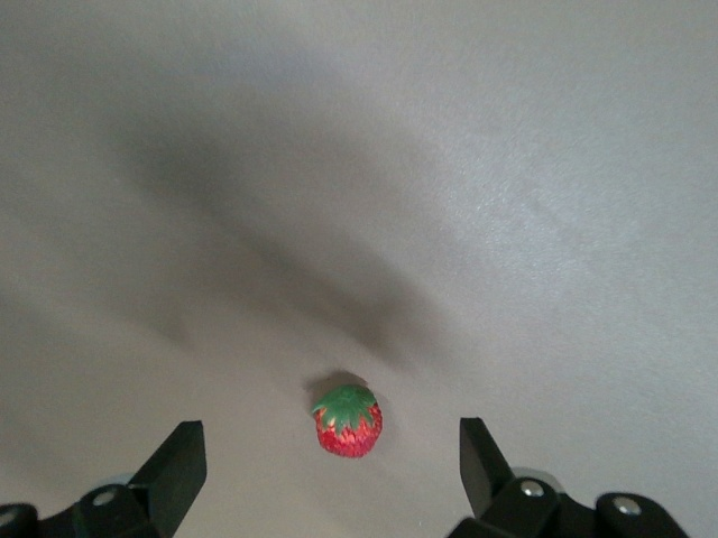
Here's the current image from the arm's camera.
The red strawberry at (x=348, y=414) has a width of 3.0 centimeters.
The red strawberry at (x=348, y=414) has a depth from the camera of 20.1 centimeters.
